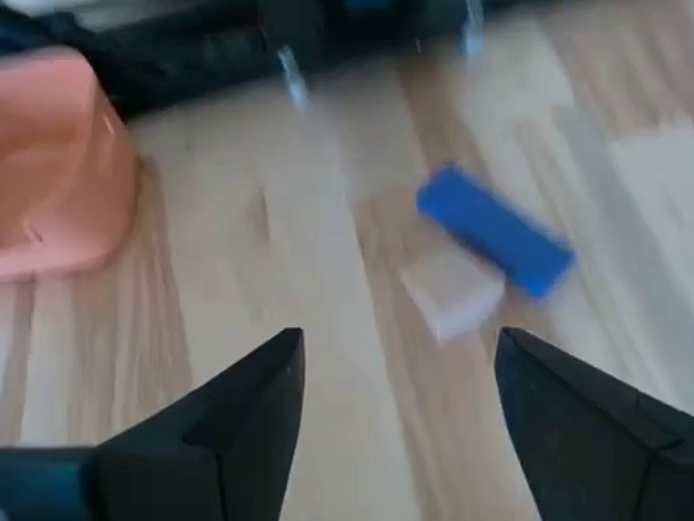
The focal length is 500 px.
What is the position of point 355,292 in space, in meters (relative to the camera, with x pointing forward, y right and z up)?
(0.258, 0.004, -0.017)

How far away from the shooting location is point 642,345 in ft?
0.718

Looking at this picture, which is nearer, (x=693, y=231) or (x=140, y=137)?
(x=693, y=231)

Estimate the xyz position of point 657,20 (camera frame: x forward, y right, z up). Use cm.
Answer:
(30.6, 19.4, 15.0)

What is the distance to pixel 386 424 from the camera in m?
0.224

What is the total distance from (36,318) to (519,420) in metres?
0.290

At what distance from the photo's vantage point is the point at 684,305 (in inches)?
8.81

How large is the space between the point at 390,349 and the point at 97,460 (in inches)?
8.29

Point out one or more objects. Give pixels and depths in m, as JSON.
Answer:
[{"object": "pale tan wooden block", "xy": [452, 295], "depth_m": 0.233}, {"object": "dark blue block", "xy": [495, 229], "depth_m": 0.238}]

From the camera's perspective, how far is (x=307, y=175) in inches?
11.77

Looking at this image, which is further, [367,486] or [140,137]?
[140,137]

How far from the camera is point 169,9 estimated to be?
0.336 meters

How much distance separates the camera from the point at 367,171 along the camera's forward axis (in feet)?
0.960

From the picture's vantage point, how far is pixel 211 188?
30.8cm

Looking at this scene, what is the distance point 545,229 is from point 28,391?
0.289 metres

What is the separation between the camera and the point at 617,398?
7.0 centimetres

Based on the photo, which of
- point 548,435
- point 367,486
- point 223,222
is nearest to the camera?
point 548,435

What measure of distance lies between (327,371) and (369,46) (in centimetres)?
18.9
